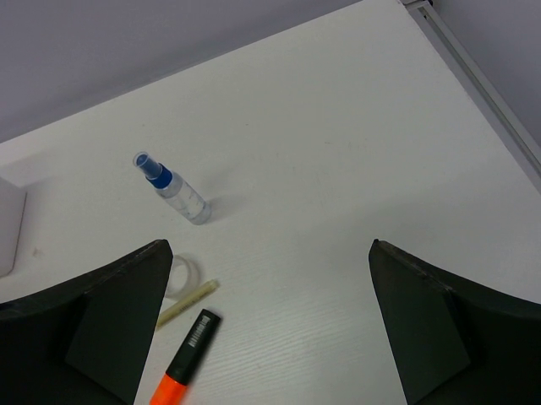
> Which side should I shove the tape roll from, right or left, so it slides out of the frame across the more distant side edge?
Left
> From the wrist camera's view, which side of the blue-capped bottle at (173, 187) faces toward the gripper: left or right?
Right
> Suppose someone pokes the tape roll so it slides left in the picture; does it go toward the centre or away from the centre of the frame?
Away from the centre
> Would the blue-capped bottle at (173, 187) get closer to the centre if the camera's view shifted right?
No
